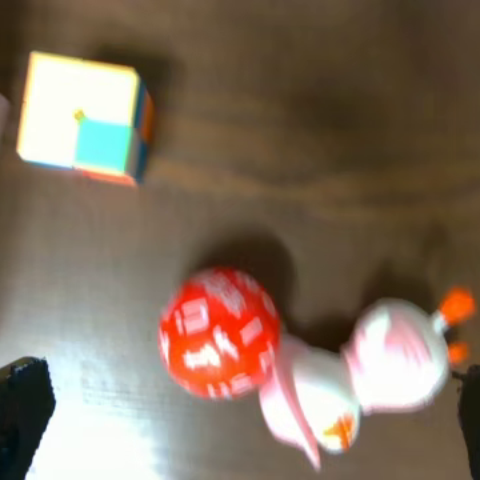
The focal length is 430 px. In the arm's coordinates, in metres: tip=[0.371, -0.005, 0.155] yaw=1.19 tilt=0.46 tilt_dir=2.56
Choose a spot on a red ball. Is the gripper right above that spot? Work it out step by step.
Red ball: pixel (219, 328)
Where the gripper would land: (227, 318)
Error right in the picture ~ -0.004 m
Error up in the picture ~ -0.005 m
Picture right, in the arm's axes = (cos(yaw), sin(yaw)) = (cos(1.19), sin(1.19)) = (0.372, 0.928)
Picture up, in the arm's axes = (-sin(yaw), cos(yaw)) = (-0.928, 0.372)
Move = error right * picture right + error up * picture up = -0.004 * (0.372, 0.928) + (-0.005) * (-0.928, 0.372) = (0.003, -0.006) m
New position = tip + move = (0.371, -0.005) + (0.003, -0.006) = (0.374, -0.011) m
Distance to move = sqrt(0.003**2 + (-0.006)**2) = 0.007 m
Lined up (within 0.02 m)? 0.007 < 0.02, so yes
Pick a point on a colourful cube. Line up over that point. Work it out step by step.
Colourful cube: pixel (86, 124)
Where the gripper would land: (227, 318)
Error right in the picture ~ -0.067 m
Error up in the picture ~ 0.089 m
Picture right, in the arm's axes = (cos(yaw), sin(yaw)) = (cos(1.19), sin(1.19)) = (0.372, 0.928)
Picture up, in the arm's axes = (-sin(yaw), cos(yaw)) = (-0.928, 0.372)
Move = error right * picture right + error up * picture up = -0.067 * (0.372, 0.928) + 0.089 * (-0.928, 0.372) = (-0.108, -0.029) m
New position = tip + move = (0.371, -0.005) + (-0.108, -0.029) = (0.263, -0.034) m
Distance to move = sqrt((-0.108)**2 + (-0.029)**2) = 0.112 m
Lined up before moving (within 0.02 m)? 0.112 >= 0.02, so no
